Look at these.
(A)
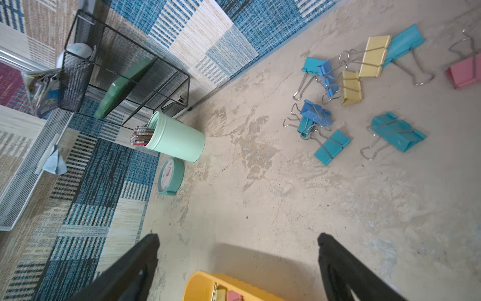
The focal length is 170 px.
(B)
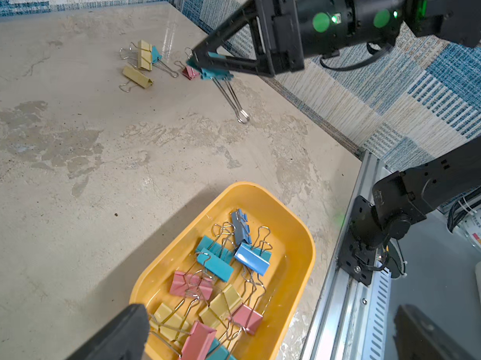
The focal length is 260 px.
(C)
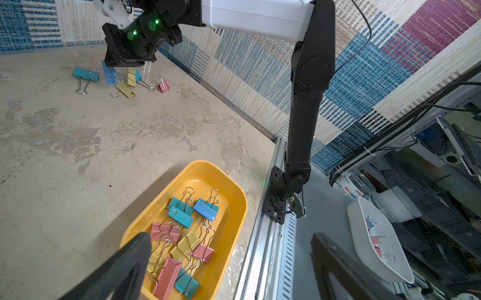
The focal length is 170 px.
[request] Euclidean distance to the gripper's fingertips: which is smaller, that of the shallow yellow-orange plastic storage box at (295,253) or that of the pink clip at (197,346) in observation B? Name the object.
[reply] the pink clip
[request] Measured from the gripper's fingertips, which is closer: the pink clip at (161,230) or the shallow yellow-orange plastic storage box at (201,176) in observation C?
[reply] the pink clip
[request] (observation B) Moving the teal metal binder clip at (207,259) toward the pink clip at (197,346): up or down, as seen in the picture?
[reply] down
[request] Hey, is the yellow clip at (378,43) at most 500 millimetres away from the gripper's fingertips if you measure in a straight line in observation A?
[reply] yes
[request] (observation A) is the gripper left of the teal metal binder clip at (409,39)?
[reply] yes
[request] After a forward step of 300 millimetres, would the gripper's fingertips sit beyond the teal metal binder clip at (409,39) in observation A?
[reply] yes
